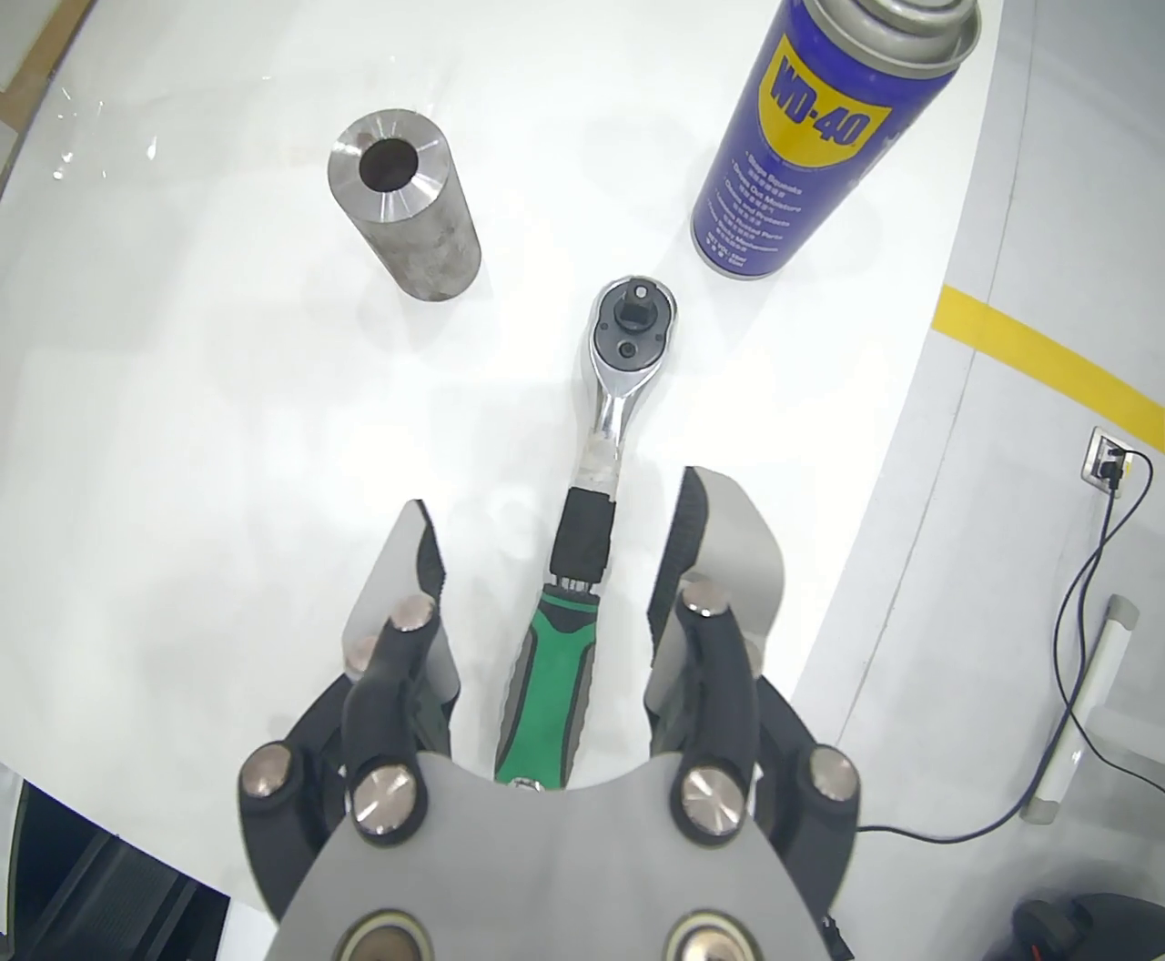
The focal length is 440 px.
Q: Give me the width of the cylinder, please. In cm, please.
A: I'd estimate 3.6 centimeters.
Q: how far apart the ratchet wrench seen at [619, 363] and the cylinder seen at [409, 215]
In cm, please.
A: Best guess: 8.2 centimeters.
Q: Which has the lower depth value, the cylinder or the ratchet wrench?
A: The cylinder sits closer.
